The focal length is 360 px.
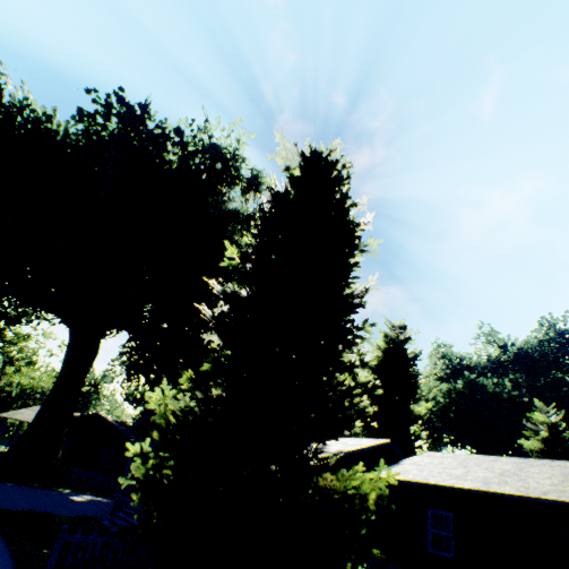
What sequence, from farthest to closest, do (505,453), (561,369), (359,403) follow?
1. (561,369)
2. (505,453)
3. (359,403)

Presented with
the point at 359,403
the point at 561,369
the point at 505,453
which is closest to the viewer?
the point at 359,403

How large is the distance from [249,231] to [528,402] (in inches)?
1763

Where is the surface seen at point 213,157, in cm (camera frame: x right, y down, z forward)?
(-828, -1442, 4253)

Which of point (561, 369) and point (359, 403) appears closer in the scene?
point (359, 403)

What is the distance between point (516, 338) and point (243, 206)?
1999 inches

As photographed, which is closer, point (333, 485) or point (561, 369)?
point (333, 485)

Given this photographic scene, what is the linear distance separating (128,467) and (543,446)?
117 ft

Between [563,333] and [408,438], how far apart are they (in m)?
40.5

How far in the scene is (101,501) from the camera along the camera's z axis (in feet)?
77.2

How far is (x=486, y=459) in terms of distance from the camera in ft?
59.4

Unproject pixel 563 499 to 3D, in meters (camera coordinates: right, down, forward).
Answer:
(8.97, 6.93, 11.46)

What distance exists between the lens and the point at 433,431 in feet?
192

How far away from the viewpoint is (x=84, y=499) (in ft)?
74.9

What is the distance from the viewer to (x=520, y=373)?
57.7m

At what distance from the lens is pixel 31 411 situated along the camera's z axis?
131 feet

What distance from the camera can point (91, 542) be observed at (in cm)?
843

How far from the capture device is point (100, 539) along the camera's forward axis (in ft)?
28.0

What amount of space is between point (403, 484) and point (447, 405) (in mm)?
45635

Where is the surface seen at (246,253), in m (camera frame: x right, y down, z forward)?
(-4.99, -3.78, 46.32)

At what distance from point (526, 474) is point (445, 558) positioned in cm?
482

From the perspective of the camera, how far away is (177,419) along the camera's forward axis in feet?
20.7
